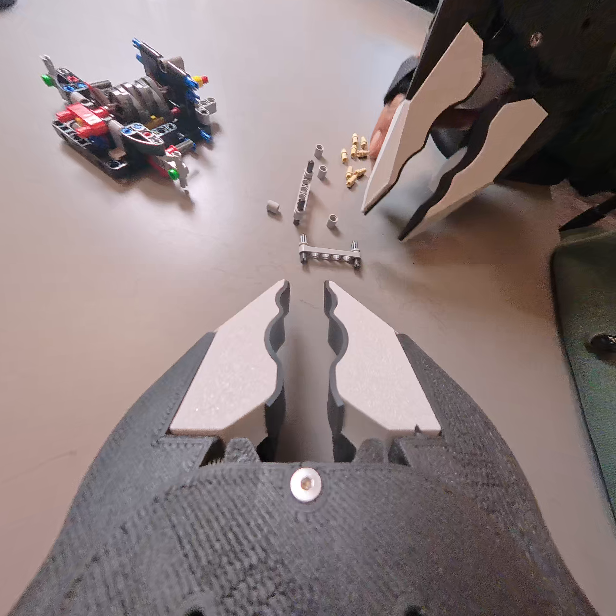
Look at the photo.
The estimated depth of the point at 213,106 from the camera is 20.9 cm.
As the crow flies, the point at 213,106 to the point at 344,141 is 12.0 cm.
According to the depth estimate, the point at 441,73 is 14.2 cm from the camera.
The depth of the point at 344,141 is 25.3 cm.
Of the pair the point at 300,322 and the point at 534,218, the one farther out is the point at 534,218.
